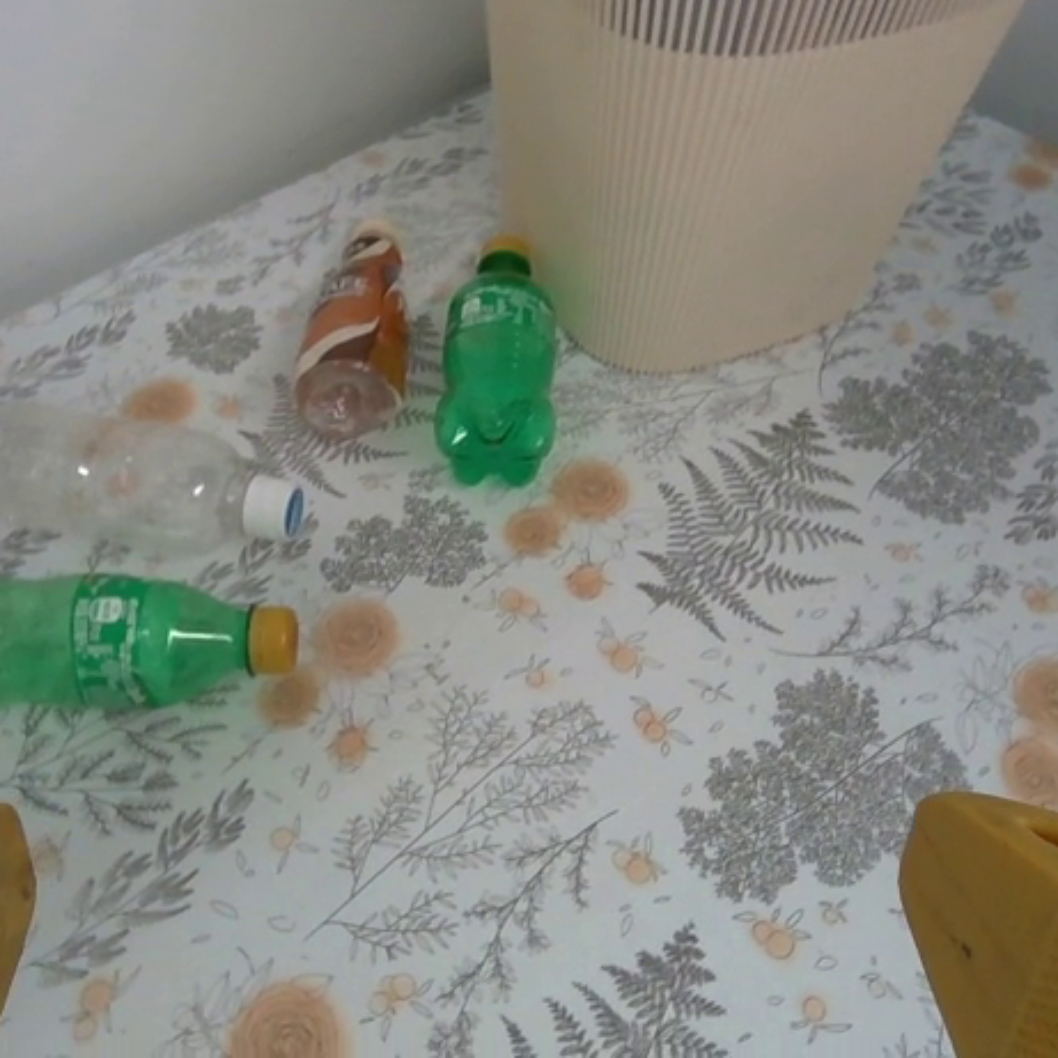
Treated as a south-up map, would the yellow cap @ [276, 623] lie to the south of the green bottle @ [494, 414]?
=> No
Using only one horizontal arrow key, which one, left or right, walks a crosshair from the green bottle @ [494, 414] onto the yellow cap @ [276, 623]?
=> Left
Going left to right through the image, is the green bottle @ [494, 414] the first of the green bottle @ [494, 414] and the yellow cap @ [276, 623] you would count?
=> No
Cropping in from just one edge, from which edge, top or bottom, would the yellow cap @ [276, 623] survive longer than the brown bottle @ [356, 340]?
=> Top
